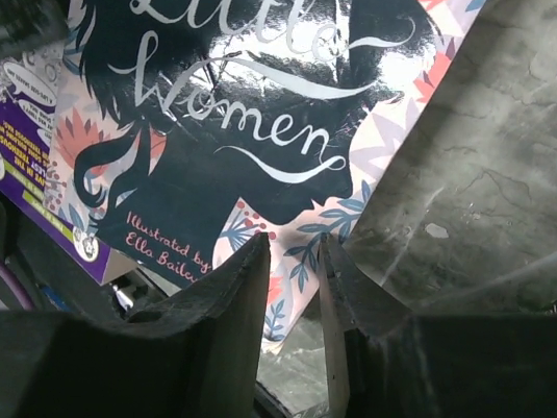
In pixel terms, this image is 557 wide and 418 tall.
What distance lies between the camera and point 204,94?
14.3cm

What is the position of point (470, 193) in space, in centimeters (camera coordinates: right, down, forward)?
(6.6, -0.5, 13.7)

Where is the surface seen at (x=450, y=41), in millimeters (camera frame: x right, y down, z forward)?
(45, -44, 101)

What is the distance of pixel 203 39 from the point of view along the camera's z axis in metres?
0.135

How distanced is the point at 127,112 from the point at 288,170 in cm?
6.8

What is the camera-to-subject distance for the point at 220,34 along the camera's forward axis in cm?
13.2

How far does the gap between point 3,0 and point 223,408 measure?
101 mm

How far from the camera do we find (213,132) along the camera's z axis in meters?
0.148

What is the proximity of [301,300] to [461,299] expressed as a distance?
6.1 centimetres

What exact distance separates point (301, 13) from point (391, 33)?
28 mm

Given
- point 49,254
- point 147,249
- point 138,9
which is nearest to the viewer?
point 138,9

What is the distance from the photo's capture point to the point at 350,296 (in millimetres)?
87

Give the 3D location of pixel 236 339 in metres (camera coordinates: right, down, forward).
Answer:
(-0.009, 0.029, 0.093)

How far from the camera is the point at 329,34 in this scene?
11.6cm

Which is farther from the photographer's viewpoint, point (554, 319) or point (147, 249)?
point (147, 249)

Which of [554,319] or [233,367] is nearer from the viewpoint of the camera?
[554,319]

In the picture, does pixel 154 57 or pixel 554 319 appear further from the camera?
pixel 154 57

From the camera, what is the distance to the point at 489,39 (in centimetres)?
12.0

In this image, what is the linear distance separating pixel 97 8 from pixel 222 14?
5.0 centimetres

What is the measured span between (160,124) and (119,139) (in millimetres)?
21

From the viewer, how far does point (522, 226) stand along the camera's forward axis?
0.131 m

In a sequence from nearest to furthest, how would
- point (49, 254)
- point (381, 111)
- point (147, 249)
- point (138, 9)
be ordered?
point (381, 111) < point (138, 9) < point (147, 249) < point (49, 254)

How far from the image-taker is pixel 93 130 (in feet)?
0.549
